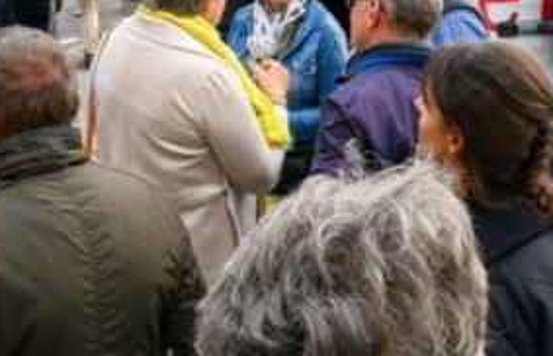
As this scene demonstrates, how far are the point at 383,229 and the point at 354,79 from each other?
59.9 inches

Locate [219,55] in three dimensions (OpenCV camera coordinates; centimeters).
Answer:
(-17, -38, 273)

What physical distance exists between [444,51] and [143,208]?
30.7 inches

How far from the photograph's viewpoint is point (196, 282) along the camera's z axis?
2188mm

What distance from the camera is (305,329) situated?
0.98 meters

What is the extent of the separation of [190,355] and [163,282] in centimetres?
64

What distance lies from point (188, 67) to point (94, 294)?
90 cm

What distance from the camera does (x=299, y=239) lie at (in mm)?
1030

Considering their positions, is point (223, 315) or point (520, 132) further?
point (520, 132)

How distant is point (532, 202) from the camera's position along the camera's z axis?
1634 mm

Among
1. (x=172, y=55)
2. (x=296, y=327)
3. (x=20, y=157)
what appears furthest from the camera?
(x=172, y=55)

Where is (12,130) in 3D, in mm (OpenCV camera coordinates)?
(-602, -112, 2057)

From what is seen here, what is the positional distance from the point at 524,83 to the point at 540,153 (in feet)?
0.45

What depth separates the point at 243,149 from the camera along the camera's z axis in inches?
108

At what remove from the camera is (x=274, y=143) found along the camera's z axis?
2.87m

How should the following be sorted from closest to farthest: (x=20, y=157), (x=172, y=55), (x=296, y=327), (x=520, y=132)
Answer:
(x=296, y=327)
(x=520, y=132)
(x=20, y=157)
(x=172, y=55)

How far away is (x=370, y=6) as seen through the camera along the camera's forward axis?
2604 mm

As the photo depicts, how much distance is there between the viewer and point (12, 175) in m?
1.94

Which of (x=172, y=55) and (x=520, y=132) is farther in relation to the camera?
(x=172, y=55)

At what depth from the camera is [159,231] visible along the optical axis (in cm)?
208

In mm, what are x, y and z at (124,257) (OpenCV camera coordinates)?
(-334, 171, 1989)

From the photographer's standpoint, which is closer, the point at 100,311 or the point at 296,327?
the point at 296,327

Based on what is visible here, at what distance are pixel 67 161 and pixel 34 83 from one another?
20 centimetres
